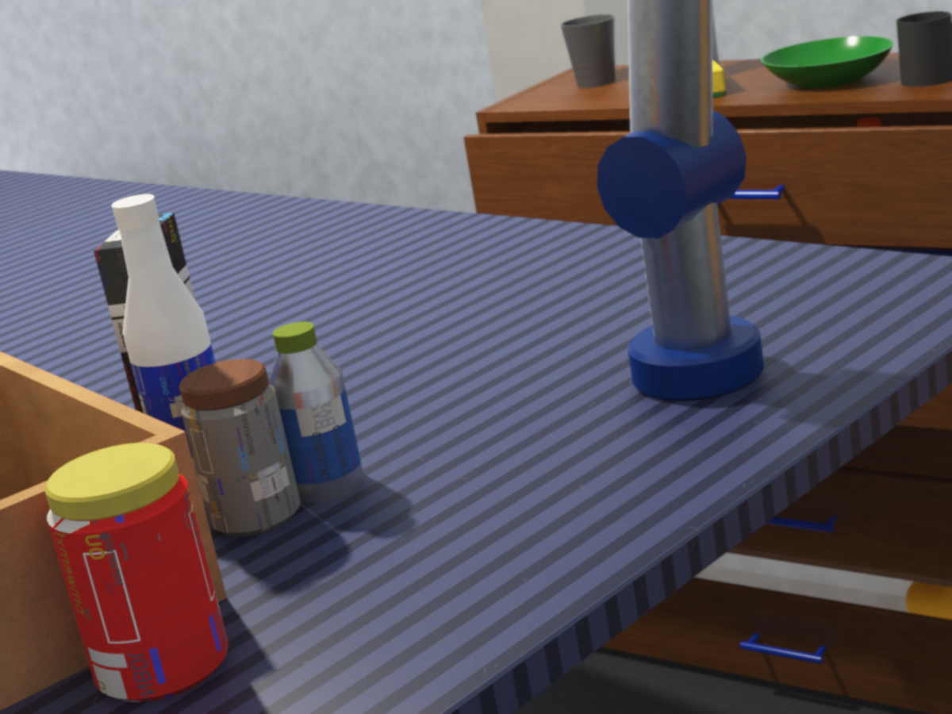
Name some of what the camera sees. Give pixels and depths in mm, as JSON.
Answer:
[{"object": "jar", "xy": [136, 571], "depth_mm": 888}]

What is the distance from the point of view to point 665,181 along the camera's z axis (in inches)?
45.06

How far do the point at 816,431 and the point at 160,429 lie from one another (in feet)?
1.503

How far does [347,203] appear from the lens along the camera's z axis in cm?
198.0

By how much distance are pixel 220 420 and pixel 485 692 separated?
11.93 inches

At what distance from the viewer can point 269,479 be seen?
1.099m

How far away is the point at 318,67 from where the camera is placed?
509.4cm

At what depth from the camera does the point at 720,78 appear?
2.109m

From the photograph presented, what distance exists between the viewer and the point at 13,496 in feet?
3.069

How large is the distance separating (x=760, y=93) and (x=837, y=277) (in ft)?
2.437

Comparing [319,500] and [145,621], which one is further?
[319,500]

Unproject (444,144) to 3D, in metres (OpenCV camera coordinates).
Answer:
(-0.098, -0.666, 4.922)

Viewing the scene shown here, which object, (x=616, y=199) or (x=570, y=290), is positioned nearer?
(x=616, y=199)

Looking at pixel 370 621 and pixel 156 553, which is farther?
pixel 370 621

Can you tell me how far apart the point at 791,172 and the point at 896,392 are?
850 millimetres

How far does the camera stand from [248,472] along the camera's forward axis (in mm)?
1090

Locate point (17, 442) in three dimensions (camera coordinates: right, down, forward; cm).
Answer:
(-35.6, 6.6, 121.8)

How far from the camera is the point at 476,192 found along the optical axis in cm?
226.2
